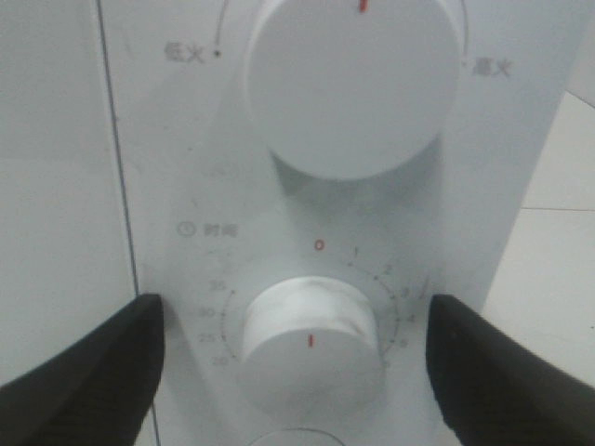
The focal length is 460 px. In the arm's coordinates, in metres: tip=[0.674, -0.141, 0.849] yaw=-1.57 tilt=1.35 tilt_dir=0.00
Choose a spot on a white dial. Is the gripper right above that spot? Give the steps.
White dial: pixel (350, 85)
Spot straight below the gripper: (298, 325)
Gap right in the picture: about 0.007 m
Gap up in the picture: about -0.006 m (measured in the arm's xy plane; from this camera angle, the point appears above the landing spot)
Picture right, in the arm's axes = (cos(yaw), sin(yaw)) = (cos(-1.57), sin(-1.57)) = (0.001, -1.000)
Picture up, in the arm's axes = (-sin(yaw), cos(yaw)) = (1.000, 0.001)
Move = gap right * picture right + gap up * picture up = 0.007 * (0.001, -1.000) + (-0.006) * (1.000, 0.001) = (-0.006, -0.007) m
Target = tip + move = (0.674, -0.141) + (-0.006, -0.007) = (0.668, -0.148) m
Length of the move = sqrt((-0.006)^2 + (-0.007)^2) = 0.009 m
Lined up (within 0.02 m)? 0.009 < 0.02, so yes
